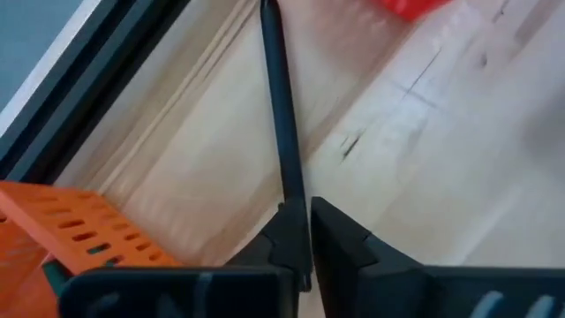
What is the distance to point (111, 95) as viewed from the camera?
0.140 meters

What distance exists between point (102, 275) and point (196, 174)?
0.111m

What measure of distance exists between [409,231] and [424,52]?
0.085m

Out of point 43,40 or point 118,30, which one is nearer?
point 118,30

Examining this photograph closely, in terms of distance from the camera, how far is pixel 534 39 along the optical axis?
130 millimetres

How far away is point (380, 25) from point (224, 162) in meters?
0.099

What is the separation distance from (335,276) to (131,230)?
0.107 metres

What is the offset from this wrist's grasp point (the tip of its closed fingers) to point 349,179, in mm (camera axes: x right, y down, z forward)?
(21, -10, 28)

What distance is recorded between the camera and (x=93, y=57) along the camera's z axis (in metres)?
0.126

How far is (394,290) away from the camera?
0.044 m

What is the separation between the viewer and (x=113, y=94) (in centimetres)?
14.0

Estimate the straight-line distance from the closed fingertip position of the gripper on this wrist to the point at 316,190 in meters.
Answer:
0.030

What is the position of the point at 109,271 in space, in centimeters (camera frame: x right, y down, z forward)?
(-2.1, 1.3, 3.4)

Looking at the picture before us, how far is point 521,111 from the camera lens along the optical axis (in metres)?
0.132

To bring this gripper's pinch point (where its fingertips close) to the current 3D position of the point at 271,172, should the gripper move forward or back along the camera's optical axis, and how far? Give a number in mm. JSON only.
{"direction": "forward", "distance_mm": 30}

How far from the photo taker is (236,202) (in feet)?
0.464

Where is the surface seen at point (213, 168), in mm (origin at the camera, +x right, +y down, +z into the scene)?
(-35, 3, 142)

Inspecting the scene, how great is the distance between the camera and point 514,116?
0.132m

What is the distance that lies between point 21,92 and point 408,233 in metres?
0.209

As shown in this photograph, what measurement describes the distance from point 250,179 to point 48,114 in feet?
0.316

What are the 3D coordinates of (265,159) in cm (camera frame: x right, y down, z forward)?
(-0.9, -0.1, 14.0)

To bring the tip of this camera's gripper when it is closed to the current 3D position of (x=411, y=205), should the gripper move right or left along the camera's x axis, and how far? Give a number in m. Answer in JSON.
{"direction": "right", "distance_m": 0.051}

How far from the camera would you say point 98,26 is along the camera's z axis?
0.407 ft
